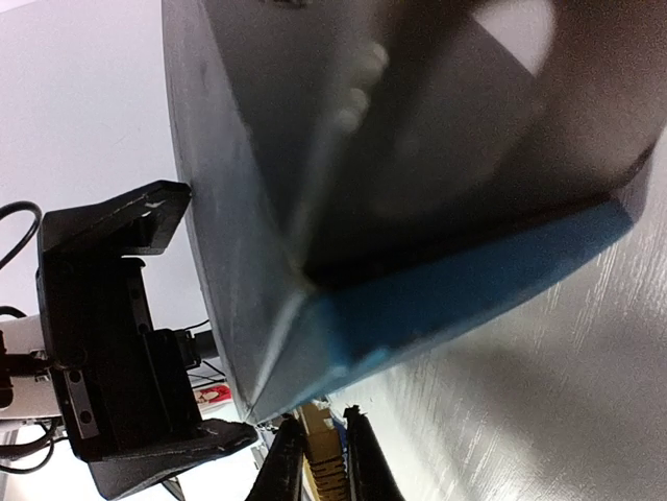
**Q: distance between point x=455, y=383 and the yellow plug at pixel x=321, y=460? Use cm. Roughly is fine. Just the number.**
4

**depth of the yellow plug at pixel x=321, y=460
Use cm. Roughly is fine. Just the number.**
8

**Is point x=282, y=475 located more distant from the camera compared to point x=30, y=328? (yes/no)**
No

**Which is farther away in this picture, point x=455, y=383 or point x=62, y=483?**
point x=62, y=483

